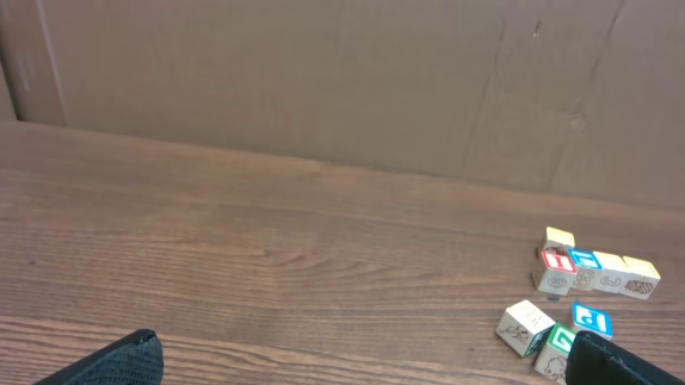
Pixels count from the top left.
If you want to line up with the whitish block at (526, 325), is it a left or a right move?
Right for the whitish block at (526, 325).
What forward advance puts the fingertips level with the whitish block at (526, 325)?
About 0.168 m.
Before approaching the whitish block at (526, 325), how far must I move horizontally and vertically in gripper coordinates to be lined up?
The gripper should go 0.134 m to the right and 0.143 m down.
